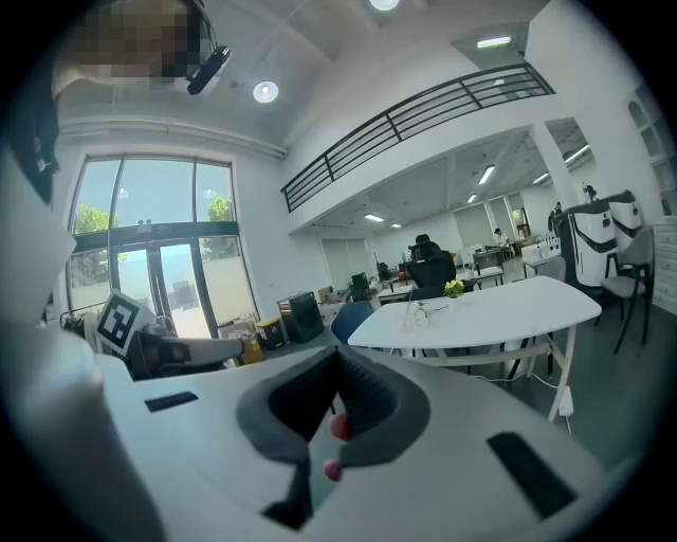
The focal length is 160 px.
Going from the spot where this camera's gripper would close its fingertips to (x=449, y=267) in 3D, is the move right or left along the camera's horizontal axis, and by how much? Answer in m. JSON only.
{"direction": "right", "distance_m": 1.029}

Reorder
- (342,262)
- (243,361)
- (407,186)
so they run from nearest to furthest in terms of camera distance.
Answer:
(243,361) < (407,186) < (342,262)

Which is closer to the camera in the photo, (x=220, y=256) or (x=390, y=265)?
(x=220, y=256)

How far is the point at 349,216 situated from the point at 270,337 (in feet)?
12.649

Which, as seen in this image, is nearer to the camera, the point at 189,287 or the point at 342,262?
the point at 189,287

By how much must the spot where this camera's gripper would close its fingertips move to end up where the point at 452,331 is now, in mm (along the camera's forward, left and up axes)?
(464, -490, -215)

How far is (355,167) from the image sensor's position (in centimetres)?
260.2

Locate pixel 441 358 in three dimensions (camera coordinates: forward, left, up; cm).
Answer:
(77.8, -61.0, -53.0)

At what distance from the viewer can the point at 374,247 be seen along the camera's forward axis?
23.797 ft

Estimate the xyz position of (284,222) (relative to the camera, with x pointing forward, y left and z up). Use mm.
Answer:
(3965, 1424, 1203)

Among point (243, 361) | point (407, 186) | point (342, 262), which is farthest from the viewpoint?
point (342, 262)

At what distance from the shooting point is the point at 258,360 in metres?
2.221

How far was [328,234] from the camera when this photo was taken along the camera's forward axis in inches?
206.58

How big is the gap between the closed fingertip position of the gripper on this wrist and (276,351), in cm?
307.7

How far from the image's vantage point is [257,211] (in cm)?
343.8

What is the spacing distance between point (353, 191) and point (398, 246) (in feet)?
15.976

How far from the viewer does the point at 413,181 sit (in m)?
3.124

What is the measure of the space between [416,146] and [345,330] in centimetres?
274.7

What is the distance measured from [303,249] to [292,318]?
2.113 metres

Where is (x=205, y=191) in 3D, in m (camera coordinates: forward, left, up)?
(2.775, 2.994, 1.756)

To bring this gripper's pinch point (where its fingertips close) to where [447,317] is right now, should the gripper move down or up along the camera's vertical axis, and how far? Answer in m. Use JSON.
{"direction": "down", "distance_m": 0.195}

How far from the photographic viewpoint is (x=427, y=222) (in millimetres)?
6168

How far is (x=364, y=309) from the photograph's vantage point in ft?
4.187

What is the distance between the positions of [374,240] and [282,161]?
16.379 feet

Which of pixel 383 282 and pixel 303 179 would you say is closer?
pixel 303 179

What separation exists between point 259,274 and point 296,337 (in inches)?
60.67

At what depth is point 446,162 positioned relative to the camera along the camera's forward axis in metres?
2.418
